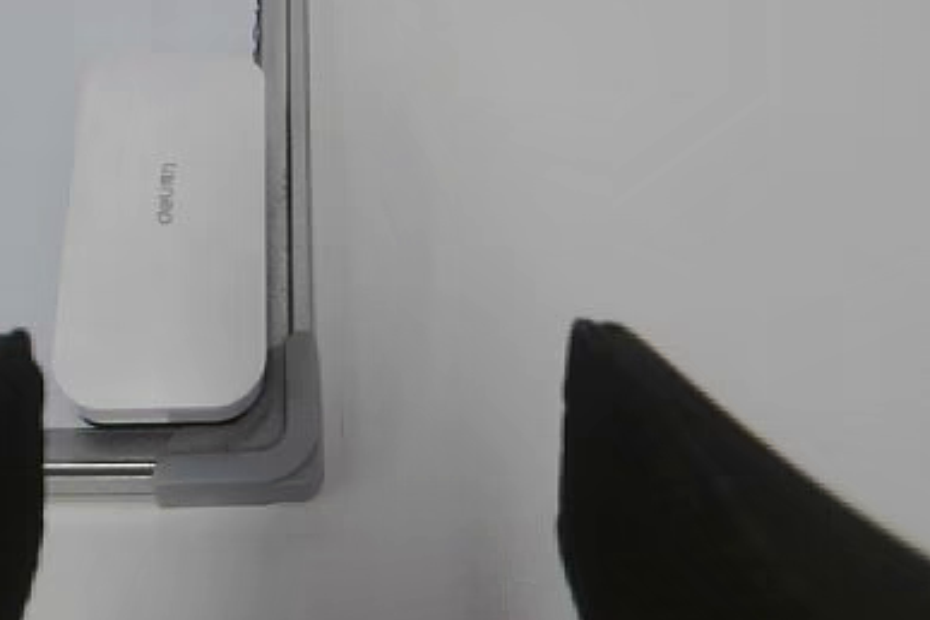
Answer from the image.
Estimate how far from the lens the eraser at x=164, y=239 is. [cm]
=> 36.1 cm
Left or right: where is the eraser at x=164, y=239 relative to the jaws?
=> left
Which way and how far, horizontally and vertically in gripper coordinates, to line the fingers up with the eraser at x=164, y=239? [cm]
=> left: 3.8 cm / down: 9.7 cm
